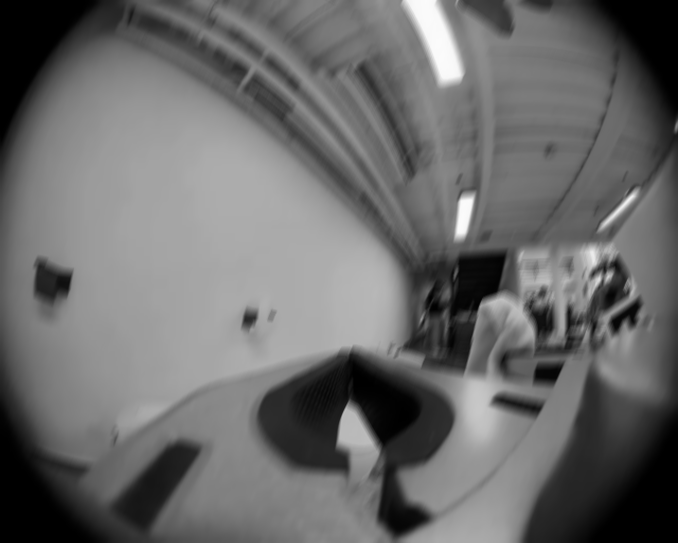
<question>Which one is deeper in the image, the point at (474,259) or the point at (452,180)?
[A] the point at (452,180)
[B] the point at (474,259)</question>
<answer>B</answer>
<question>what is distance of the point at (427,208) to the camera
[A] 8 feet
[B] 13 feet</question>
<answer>A</answer>
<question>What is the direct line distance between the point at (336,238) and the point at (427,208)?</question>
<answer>6 feet</answer>
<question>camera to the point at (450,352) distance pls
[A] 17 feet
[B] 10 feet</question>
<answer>B</answer>
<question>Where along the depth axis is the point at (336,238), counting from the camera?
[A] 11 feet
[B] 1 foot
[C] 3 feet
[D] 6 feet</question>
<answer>D</answer>
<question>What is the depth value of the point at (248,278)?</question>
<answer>3 feet</answer>
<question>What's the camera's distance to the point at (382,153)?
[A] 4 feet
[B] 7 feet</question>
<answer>A</answer>
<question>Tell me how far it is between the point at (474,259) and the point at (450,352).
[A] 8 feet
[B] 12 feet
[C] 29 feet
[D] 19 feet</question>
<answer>A</answer>
